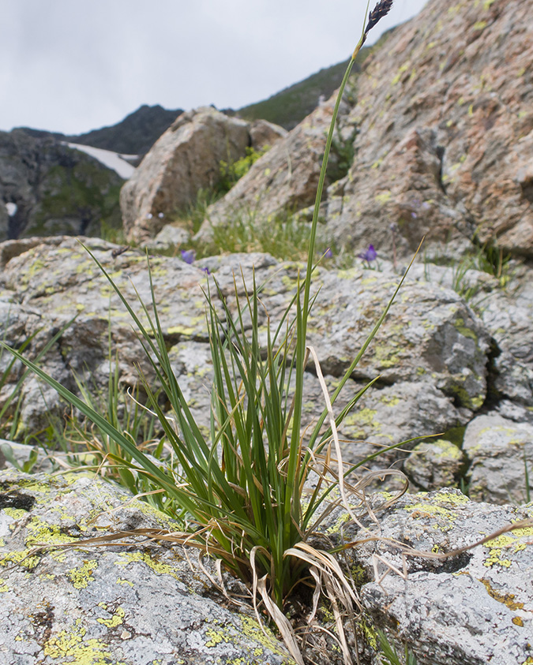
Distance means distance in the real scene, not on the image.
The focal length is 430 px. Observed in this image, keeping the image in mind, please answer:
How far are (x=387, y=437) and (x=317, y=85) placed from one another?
56.0 m

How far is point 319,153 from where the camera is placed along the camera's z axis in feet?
21.6

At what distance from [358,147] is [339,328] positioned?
4.49 meters

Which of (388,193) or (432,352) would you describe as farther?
(388,193)

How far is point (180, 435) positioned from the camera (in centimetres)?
228

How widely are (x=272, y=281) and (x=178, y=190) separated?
6602 millimetres

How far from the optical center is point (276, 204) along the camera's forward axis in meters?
6.81

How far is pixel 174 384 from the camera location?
140 centimetres

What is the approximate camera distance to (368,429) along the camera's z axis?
2.58 metres

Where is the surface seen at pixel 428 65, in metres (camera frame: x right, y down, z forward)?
(2.22, -3.68, 5.92)

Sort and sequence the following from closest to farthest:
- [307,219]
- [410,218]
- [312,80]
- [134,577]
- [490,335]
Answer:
[134,577], [490,335], [410,218], [307,219], [312,80]

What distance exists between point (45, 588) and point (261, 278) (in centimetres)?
296

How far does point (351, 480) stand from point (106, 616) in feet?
3.53

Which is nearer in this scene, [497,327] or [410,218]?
[497,327]

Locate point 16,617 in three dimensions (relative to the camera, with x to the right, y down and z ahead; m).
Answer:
(-0.59, 0.68, 1.01)

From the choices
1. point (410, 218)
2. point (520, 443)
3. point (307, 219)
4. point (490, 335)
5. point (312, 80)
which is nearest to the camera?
point (520, 443)

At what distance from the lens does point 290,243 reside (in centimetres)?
496

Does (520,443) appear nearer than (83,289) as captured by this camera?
Yes

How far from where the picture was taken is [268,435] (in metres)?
1.37

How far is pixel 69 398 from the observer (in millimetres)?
1275

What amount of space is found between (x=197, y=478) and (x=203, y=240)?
5689 millimetres

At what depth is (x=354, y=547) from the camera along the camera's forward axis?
1375 millimetres

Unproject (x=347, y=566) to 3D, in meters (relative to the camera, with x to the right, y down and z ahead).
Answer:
(0.24, 0.71, 1.32)
